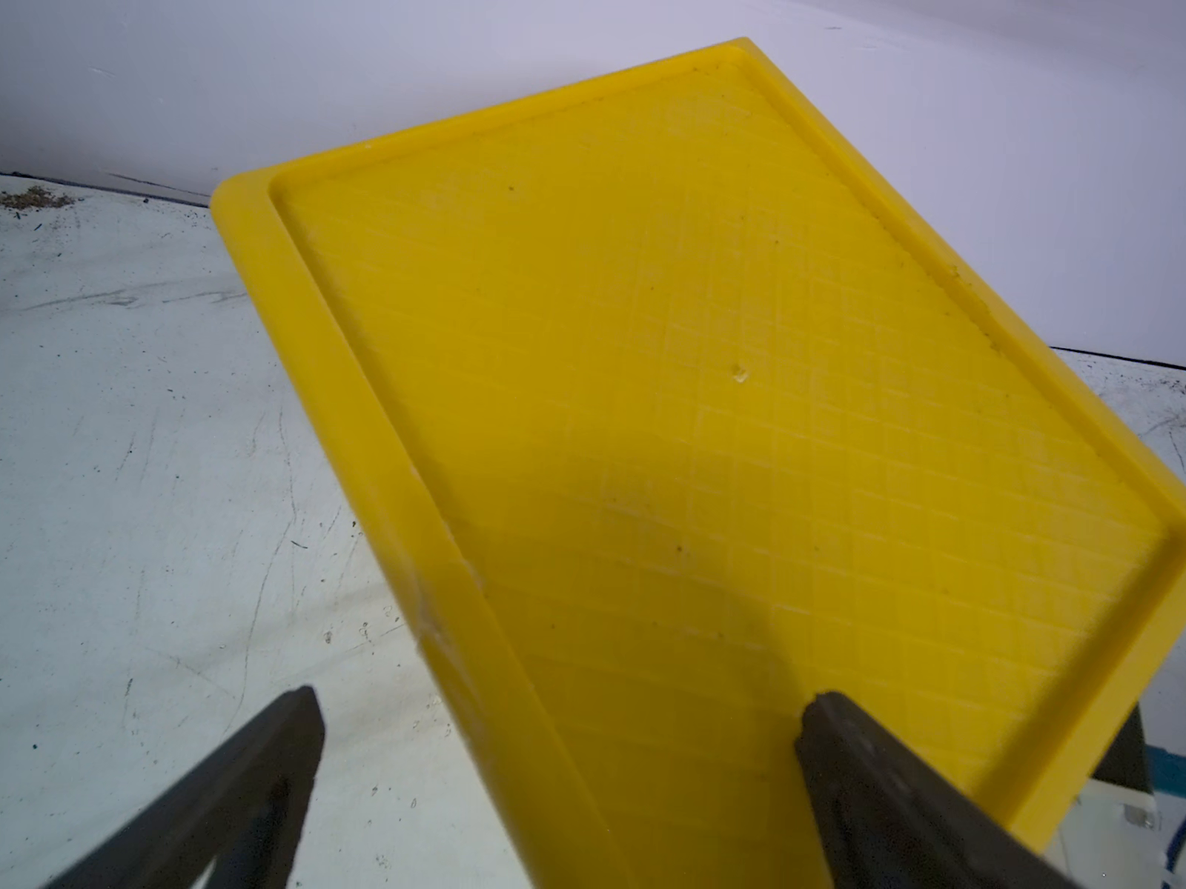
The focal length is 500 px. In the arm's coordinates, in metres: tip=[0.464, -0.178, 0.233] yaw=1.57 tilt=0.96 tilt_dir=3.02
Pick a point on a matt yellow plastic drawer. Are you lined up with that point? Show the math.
Matt yellow plastic drawer: pixel (724, 467)
Going straight down, the gripper lands at: (567, 720)
Gap right in the image ≈ 0.035 m
Gap up in the image ≈ 0.048 m
Image right, in the arm's axes = (cos(yaw), sin(yaw)) = (cos(1.57), sin(1.57)) = (0.001, 1.000)
Image up, in the arm's axes = (-sin(yaw), cos(yaw)) = (-1.000, 0.001)
Move = gap right × image right + gap up × image up = 0.035 × (0.001, 1.000) + 0.048 × (-1.000, 0.001) = (-0.048, 0.035) m
Goal = tip + move = (0.464, -0.178) + (-0.048, 0.035) = (0.416, -0.143) m
Length of the move = √((-0.048)² + 0.035²) = 0.059 m
Lined up (within 0.02 m)? 0.059 ≥ 0.02, so no
